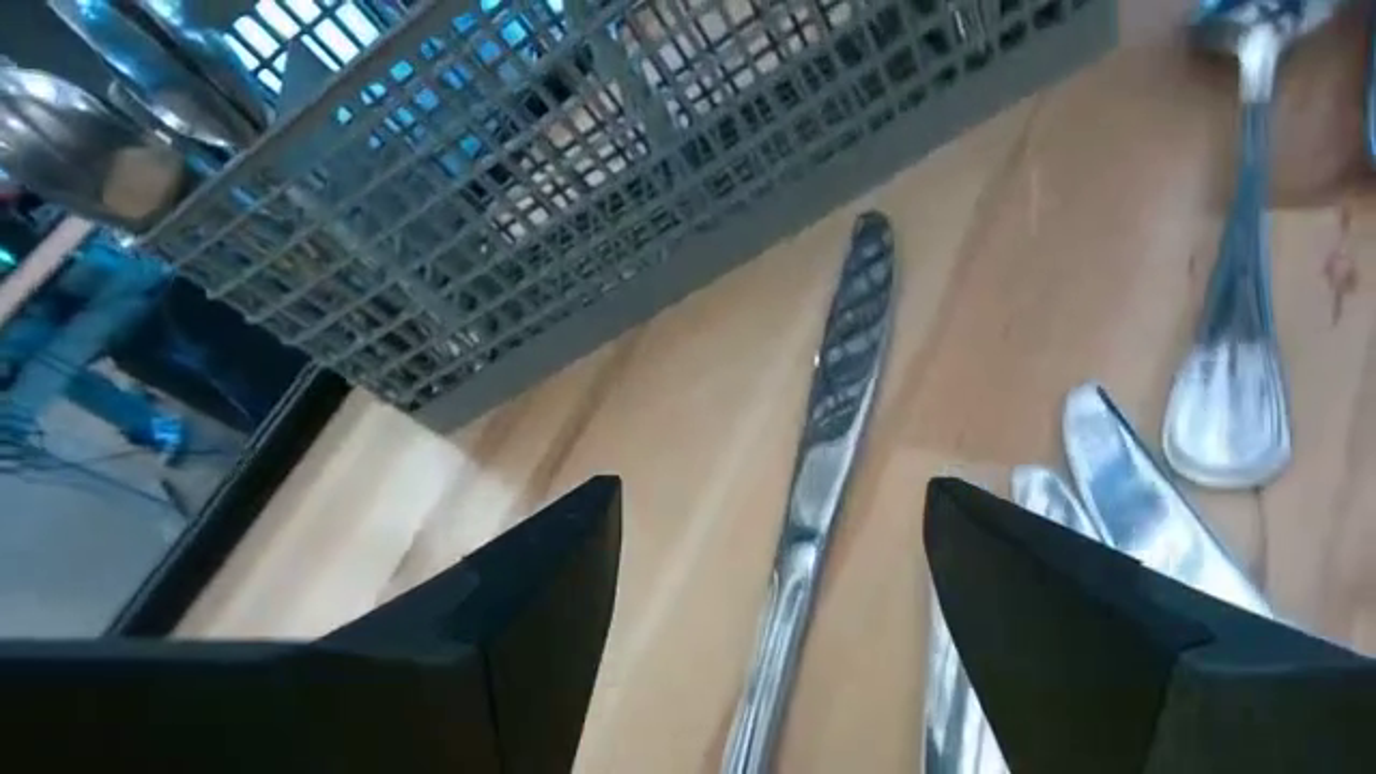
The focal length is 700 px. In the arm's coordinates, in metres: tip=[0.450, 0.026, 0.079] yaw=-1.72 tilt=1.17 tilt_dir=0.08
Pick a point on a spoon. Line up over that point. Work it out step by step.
Spoon: at (1226, 433)
Going straight down, the gripper lands at: (907, 688)
Error right in the picture ≈ 0.084 m
Error up in the picture ≈ 0.039 m
Picture right, in the arm's axes = (cos(yaw), sin(yaw)) = (cos(-1.72), sin(-1.72)) = (-0.149, -0.989)
Picture up, in the arm's axes = (-sin(yaw), cos(yaw)) = (0.989, -0.149)
Move = error right × picture right + error up × picture up = 0.084 × (-0.149, -0.989) + 0.039 × (0.989, -0.149) = (0.026, -0.089) m
New position = tip + move = (0.450, 0.026) + (0.026, -0.089) = (0.476, -0.063) m
Distance to move = √(0.026² + (-0.089)²) = 0.093 m
Already lined up (within 0.02 m)? 0.093 ≥ 0.02, so no
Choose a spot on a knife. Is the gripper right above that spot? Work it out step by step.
Knife: at (852, 351)
Going straight down, the gripper lands at: (907, 688)
Error right in the picture ≈ 0.007 m (measured parallel to the ground, though from here the point appears left of the landing spot)
Error up in the picture ≈ 0.102 m
Picture right, in the arm's axes = (cos(yaw), sin(yaw)) = (cos(-1.72), sin(-1.72)) = (-0.149, -0.989)
Picture up, in the arm's axes = (-sin(yaw), cos(yaw)) = (0.989, -0.149)
Move = error right × picture right + error up × picture up = 0.007 × (-0.149, -0.989) + 0.102 × (0.989, -0.149) = (0.100, -0.022) m
New position = tip + move = (0.450, 0.026) + (0.100, -0.022) = (0.550, 0.004) m
Distance to move = √(0.100² + (-0.022)²) = 0.102 m
Lined up (within 0.02 m)? 0.102 ≥ 0.02, so no
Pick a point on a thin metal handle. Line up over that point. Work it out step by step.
Thin metal handle: at (777, 622)
Going straight down, the gripper lands at: (907, 688)
Error right in the picture ≈ -0.030 m
Error up in the picture ≈ 0.022 m
Picture right, in the arm's axes = (cos(yaw), sin(yaw)) = (cos(-1.72), sin(-1.72)) = (-0.149, -0.989)
Picture up, in the arm's axes = (-sin(yaw), cos(yaw)) = (0.989, -0.149)
Move = error right × picture right + error up × picture up = -0.030 × (-0.149, -0.989) + 0.022 × (0.989, -0.149) = (0.026, 0.026) m
New position = tip + move = (0.450, 0.026) + (0.026, 0.026) = (0.476, 0.052) m
Distance to move = √(0.026² + 0.026²) = 0.037 m
Already lined up (within 0.02 m)? 0.037 ≥ 0.02, so no
